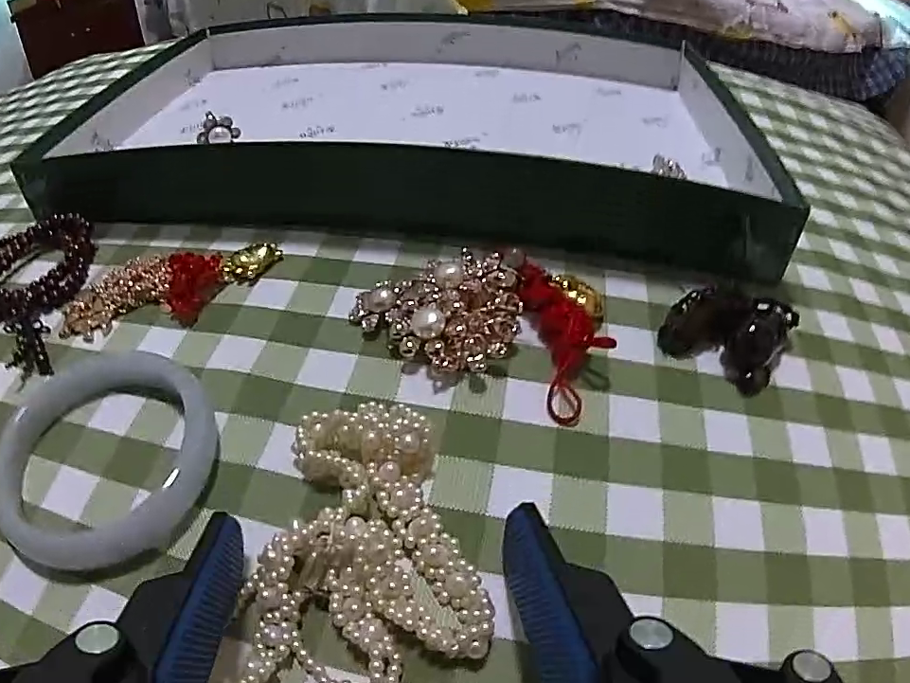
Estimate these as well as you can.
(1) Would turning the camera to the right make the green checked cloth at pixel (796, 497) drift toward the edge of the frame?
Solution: no
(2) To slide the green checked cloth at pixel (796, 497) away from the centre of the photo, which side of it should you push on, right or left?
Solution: left
